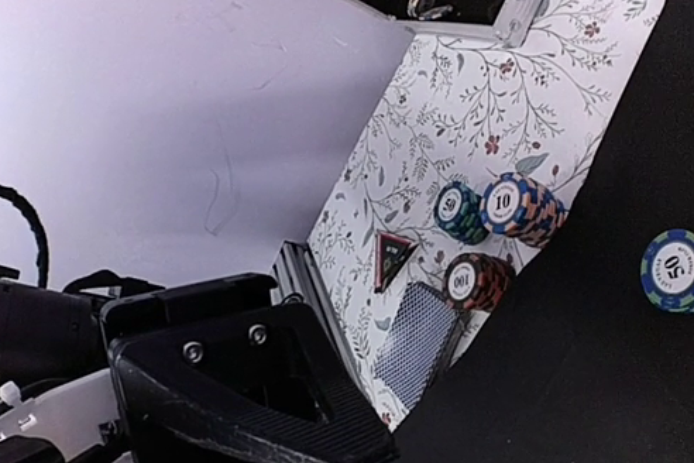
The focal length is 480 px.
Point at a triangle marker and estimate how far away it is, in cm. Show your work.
Position in the image: (394, 257)
Edges: (391, 283), (397, 235)
Apparent size = √((397 − 391)² + (283 − 235)²) = 48 px
Physical size ≈ 4.5 cm
Depth = focal length × physical size / apparent size = 480 × 4.5 / 48 = 45.0 cm
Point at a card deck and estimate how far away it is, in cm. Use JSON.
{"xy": [419, 339], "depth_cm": 36.7}
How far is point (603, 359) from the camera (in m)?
0.242
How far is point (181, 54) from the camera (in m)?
0.520
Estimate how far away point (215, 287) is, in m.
0.158
